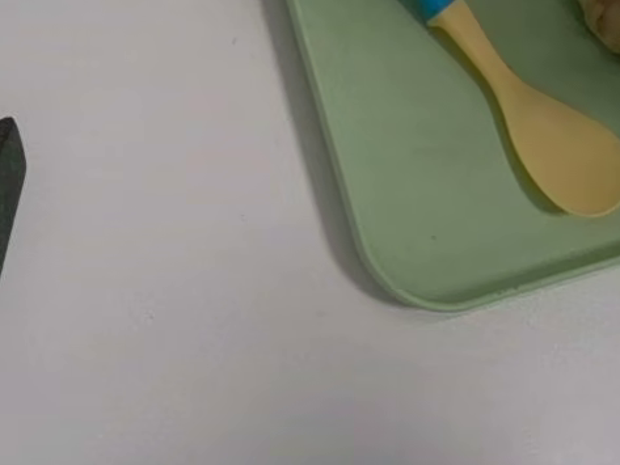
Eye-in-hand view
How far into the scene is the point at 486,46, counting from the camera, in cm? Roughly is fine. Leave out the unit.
34
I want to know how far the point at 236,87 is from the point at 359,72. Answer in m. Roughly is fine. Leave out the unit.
0.05
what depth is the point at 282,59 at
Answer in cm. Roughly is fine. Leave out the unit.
32
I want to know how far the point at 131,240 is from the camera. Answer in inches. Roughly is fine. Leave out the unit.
12
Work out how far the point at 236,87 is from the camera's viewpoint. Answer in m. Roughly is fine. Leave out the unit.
0.32
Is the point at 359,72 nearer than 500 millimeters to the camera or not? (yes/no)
Yes
